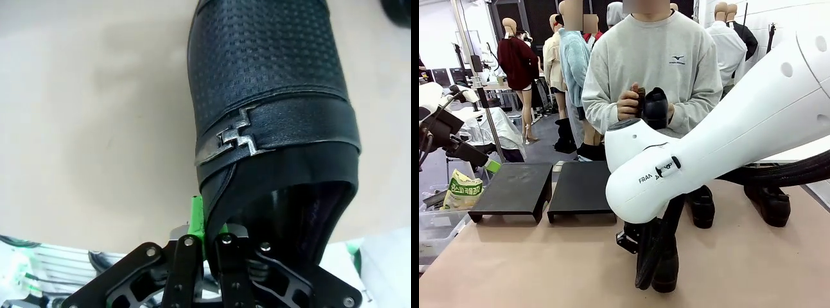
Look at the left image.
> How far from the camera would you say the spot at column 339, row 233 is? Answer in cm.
26.0 centimeters
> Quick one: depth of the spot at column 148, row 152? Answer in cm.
18.3 centimeters
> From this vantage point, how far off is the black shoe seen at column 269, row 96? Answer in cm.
10.5 centimeters
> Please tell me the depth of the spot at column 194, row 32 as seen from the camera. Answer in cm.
13.3 centimeters
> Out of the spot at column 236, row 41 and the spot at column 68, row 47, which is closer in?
The spot at column 236, row 41
